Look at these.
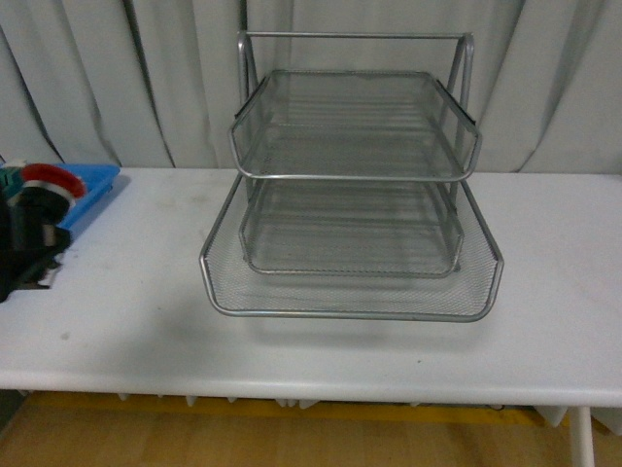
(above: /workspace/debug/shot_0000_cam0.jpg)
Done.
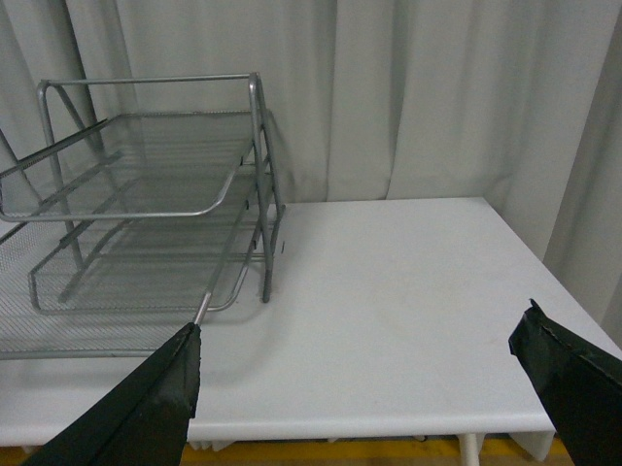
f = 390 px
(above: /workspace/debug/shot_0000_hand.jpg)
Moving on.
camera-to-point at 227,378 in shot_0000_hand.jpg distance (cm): 40.5
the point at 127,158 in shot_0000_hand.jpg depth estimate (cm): 61.9
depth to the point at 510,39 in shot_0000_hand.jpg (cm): 58.3
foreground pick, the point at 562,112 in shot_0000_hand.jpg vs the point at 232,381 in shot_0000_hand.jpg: point at 232,381 in shot_0000_hand.jpg
